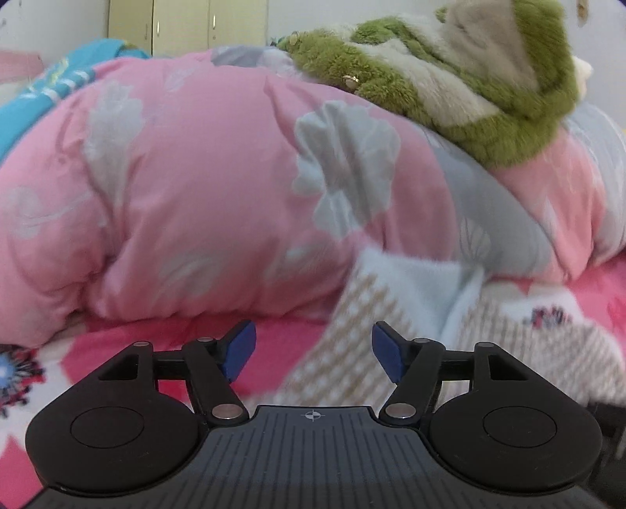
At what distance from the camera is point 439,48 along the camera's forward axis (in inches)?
8.01

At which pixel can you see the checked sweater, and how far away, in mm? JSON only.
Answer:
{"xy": [376, 313], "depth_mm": 188}

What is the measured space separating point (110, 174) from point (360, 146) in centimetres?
18.8

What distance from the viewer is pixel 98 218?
0.18 m

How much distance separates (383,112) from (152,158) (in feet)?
0.57

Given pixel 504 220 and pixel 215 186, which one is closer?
pixel 215 186

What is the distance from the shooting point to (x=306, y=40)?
265 millimetres

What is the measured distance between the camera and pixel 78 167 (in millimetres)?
168

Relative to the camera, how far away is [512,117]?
0.19 metres

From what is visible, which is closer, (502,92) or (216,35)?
(502,92)

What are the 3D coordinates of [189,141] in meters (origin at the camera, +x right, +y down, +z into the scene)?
(-0.080, -0.075, 0.167)

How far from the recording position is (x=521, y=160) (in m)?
0.21

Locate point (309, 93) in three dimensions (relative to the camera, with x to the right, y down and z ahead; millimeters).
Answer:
(-3, -129, 207)

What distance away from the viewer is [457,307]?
0.753 feet

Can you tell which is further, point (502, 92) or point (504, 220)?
point (504, 220)

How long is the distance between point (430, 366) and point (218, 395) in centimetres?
6.2

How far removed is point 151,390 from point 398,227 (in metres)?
0.20

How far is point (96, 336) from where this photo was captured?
20.7 centimetres
